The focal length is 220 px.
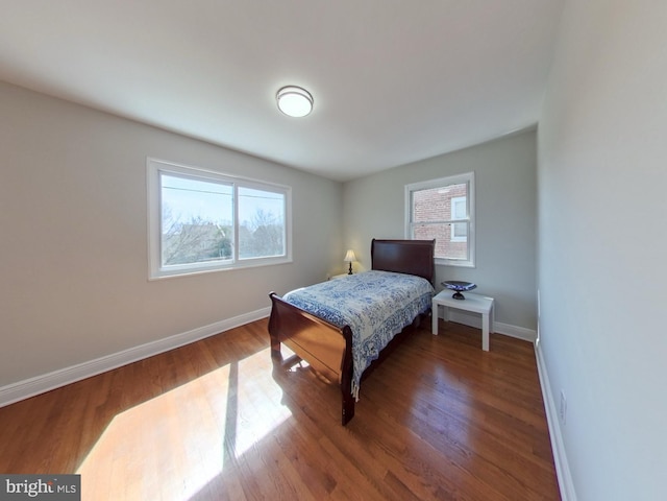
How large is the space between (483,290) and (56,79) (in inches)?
180

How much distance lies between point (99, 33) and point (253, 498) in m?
2.73

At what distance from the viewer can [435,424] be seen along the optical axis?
58.6 inches

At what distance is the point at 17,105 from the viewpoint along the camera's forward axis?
5.51 ft

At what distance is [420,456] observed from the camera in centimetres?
128

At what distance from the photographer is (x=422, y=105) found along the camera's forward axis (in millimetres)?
1962

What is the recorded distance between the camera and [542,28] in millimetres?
1265

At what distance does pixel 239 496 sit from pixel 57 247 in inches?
94.2

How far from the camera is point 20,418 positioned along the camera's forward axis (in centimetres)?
155

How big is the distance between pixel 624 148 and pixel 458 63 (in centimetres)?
138

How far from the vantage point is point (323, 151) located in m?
2.96

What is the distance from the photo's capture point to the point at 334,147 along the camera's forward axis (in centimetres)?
282

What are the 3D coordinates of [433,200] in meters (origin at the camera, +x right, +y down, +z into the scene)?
(1.51, -0.75, 3.27)

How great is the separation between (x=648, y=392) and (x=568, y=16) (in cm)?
169

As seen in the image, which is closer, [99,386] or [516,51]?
[516,51]

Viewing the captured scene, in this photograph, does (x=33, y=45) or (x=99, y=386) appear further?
(x=99, y=386)

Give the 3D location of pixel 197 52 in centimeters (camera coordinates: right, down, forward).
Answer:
(-89, -129, 141)

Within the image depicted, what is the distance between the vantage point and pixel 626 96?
22.1 inches

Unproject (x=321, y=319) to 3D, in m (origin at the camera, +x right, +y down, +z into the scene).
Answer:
(-0.10, 0.56, 1.73)

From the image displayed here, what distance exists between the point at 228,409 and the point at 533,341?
317cm

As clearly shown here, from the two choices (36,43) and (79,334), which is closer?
(36,43)

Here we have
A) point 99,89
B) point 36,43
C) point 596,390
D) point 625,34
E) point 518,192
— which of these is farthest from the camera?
point 518,192

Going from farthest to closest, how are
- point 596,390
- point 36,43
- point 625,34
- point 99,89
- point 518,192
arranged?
point 518,192, point 99,89, point 36,43, point 596,390, point 625,34
